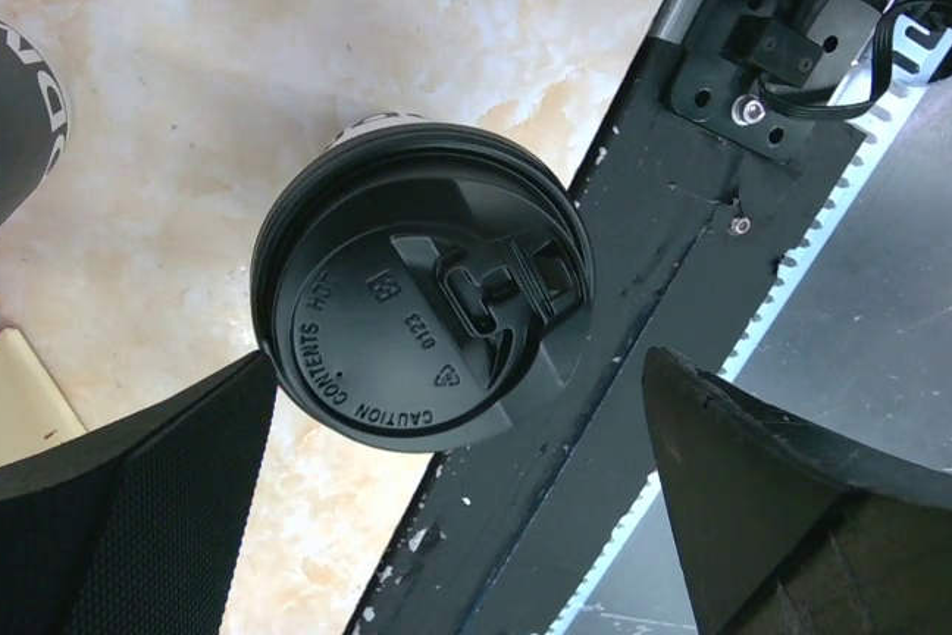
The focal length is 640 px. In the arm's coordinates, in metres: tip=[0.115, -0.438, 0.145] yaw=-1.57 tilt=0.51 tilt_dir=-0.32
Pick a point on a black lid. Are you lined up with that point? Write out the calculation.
Black lid: at (420, 305)
Spot straight below the gripper: (450, 343)
Error right in the picture ≈ -0.007 m
Error up in the picture ≈ 0.011 m
Picture right, in the arm's axes = (cos(yaw), sin(yaw)) = (cos(-1.57), sin(-1.57)) = (0.001, -1.000)
Picture up, in the arm's axes = (-sin(yaw), cos(yaw)) = (1.000, 0.001)
Move = error right × picture right + error up × picture up = -0.007 × (0.001, -1.000) + 0.011 × (1.000, 0.001) = (0.011, 0.007) m
Goal = tip + move = (0.115, -0.438) + (0.011, 0.007) = (0.126, -0.431) m
Length of the move = √(0.011² + 0.007²) = 0.013 m
Lined up (within 0.02 m)? 0.013 < 0.02, so yes
